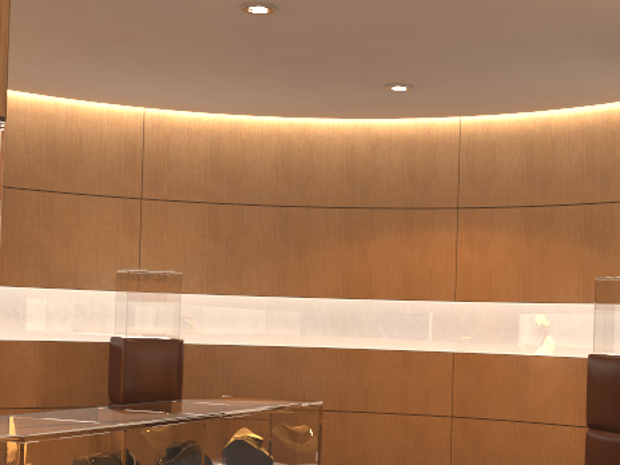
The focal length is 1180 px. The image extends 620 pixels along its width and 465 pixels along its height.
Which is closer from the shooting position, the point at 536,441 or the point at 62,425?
the point at 62,425

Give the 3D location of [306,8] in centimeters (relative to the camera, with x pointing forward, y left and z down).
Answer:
(638, 1, -118)

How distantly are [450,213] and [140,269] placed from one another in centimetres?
252

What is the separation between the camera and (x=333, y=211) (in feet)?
32.0

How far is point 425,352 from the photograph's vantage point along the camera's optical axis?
9445mm

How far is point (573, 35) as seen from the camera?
21.9 ft

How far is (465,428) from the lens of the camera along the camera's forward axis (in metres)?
9.25

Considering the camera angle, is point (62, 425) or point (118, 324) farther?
point (118, 324)

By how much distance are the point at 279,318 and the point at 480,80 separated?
2.80m

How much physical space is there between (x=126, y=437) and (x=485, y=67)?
3.92m

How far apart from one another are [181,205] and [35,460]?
5599 millimetres

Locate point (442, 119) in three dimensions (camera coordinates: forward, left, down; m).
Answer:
(9.55, -1.07, -0.90)

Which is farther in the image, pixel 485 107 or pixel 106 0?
pixel 485 107

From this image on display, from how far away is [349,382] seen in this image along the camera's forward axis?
9.60 meters

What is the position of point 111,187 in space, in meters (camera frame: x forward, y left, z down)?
(9.51, 1.56, -0.35)

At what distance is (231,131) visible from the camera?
32.2 feet

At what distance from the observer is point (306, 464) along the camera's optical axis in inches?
244

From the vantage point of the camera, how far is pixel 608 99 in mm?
8463

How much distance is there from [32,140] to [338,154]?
2.41m

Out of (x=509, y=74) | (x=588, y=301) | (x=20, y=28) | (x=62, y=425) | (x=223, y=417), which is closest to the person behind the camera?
(x=62, y=425)

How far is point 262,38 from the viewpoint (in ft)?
23.2

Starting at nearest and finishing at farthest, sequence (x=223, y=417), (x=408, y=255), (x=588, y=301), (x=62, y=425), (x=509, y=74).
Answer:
(x=62, y=425) < (x=223, y=417) < (x=509, y=74) < (x=588, y=301) < (x=408, y=255)

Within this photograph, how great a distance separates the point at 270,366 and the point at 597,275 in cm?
276
